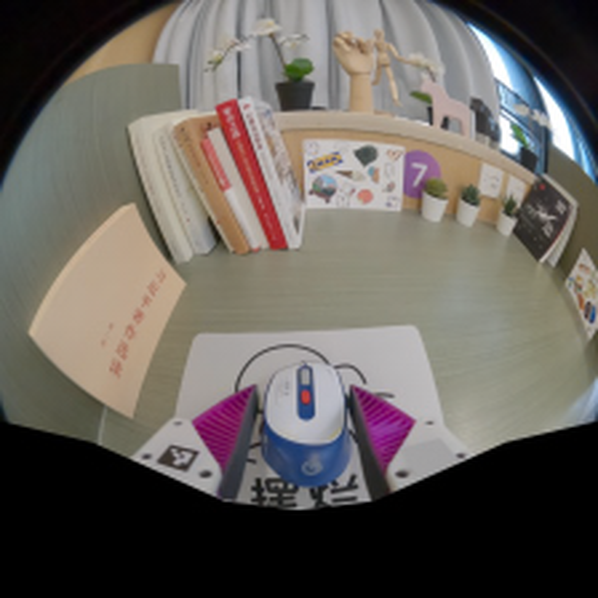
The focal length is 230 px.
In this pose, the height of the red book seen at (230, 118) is twenty-three centimetres.
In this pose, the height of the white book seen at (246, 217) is nineteen centimetres.
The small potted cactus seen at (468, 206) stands nine centimetres high.
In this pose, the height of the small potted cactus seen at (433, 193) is nine centimetres.
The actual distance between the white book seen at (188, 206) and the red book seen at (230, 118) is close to fifteen centimetres.
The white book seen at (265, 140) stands twenty-two centimetres high.
